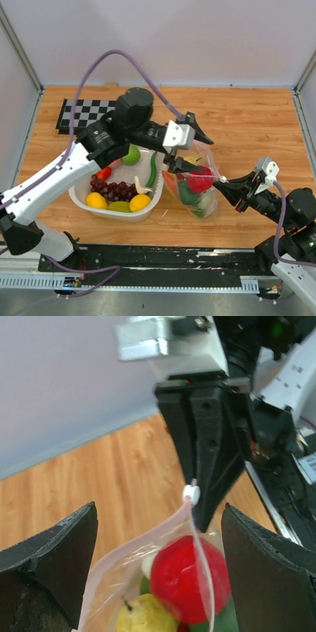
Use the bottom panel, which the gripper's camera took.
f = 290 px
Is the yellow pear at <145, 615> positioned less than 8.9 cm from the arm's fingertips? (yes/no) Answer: No.
